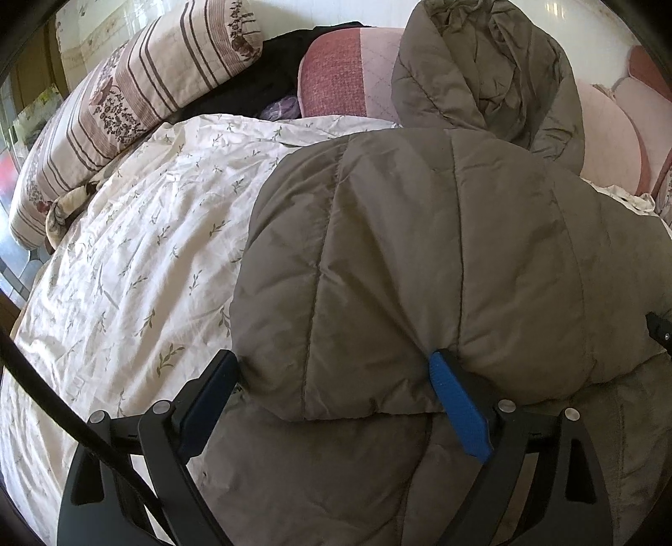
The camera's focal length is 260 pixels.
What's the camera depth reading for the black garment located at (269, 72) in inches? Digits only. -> 13.0
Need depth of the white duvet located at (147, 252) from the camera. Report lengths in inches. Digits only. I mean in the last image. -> 8.4
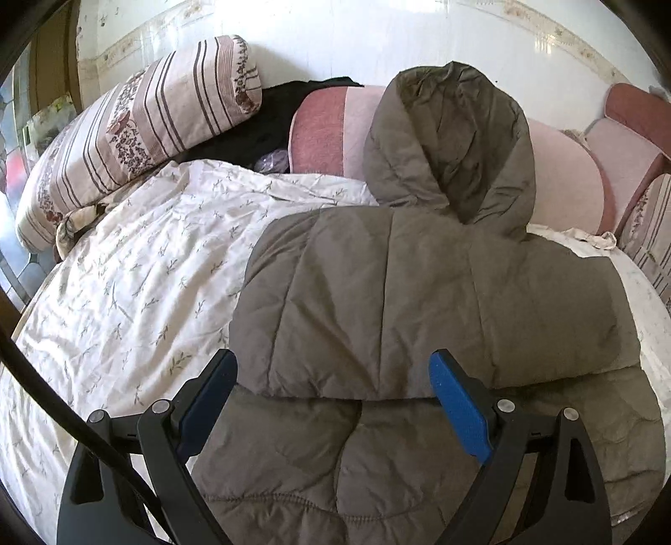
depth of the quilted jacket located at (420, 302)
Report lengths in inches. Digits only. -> 6.7
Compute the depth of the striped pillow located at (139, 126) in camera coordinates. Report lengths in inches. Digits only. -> 11.9
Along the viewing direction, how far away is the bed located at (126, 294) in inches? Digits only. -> 10.0
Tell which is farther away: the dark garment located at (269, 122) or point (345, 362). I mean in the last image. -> dark garment located at (269, 122)
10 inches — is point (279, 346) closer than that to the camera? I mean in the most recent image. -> Yes
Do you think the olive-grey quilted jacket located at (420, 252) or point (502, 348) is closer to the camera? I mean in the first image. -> point (502, 348)
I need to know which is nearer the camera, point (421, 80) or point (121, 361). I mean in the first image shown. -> point (121, 361)
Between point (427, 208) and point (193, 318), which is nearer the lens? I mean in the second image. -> point (193, 318)
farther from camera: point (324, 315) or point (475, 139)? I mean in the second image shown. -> point (475, 139)
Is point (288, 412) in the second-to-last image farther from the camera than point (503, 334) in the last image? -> No
